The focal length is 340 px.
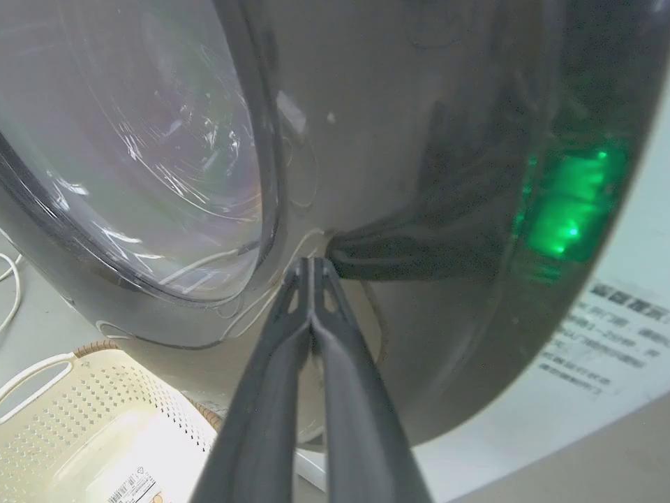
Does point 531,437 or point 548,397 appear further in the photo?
point 531,437

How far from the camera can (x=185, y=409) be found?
1.409ft

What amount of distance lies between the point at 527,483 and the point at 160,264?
0.593 m

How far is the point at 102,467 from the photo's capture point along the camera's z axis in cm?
44.3

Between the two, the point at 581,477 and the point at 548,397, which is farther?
the point at 581,477

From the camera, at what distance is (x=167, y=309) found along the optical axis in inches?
10.09

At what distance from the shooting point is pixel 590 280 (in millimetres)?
105

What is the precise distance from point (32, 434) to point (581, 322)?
572mm

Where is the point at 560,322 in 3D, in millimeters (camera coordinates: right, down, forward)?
(71, 23, 114)

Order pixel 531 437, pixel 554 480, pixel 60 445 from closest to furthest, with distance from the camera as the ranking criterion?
1. pixel 531 437
2. pixel 60 445
3. pixel 554 480

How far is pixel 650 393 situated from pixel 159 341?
27.6 cm

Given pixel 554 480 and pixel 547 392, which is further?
pixel 554 480

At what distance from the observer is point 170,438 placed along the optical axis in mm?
481

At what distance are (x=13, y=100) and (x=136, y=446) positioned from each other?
467 mm

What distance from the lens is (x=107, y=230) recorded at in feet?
0.923

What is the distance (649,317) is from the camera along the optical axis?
0.340 feet

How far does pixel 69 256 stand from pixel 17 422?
25.9cm

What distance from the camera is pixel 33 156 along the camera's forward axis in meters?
0.267

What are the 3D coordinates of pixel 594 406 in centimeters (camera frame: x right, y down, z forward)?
(9.7, 5.8, 13.3)

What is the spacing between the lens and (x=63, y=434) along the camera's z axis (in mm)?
425

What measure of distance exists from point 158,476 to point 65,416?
0.495 feet

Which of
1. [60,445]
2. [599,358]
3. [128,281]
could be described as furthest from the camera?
[60,445]

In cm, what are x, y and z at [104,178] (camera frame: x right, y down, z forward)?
(-19.1, -6.1, 26.4)
